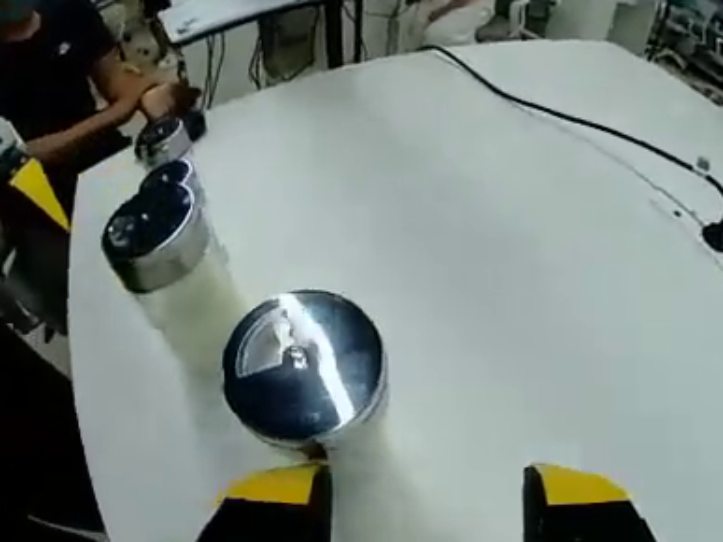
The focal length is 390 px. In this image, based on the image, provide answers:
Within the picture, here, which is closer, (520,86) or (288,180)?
(288,180)

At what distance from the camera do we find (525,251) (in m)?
0.298

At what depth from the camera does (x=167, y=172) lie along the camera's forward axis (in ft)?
0.813

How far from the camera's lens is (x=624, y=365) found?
226 millimetres

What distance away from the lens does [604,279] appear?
10.83 inches

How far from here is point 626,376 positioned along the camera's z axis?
22.1 cm

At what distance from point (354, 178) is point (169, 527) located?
0.323 metres

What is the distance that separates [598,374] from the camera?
22.4 cm

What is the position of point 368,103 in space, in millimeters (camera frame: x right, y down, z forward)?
(4, -211, 467)

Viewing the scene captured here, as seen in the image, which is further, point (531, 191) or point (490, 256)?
point (531, 191)

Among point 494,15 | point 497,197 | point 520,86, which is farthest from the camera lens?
point 494,15

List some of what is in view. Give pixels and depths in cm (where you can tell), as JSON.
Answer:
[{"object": "black cable", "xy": [716, 238]}, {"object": "bottle", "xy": [303, 367], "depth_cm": 12.8}]

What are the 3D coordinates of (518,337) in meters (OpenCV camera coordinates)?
(0.106, 0.045, 0.249)

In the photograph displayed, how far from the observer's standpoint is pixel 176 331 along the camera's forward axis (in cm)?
19.7

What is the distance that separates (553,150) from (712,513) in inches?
15.46

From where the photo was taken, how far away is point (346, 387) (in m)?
0.123

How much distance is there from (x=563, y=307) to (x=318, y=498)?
24.1 centimetres

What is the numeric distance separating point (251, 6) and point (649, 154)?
60.4 centimetres
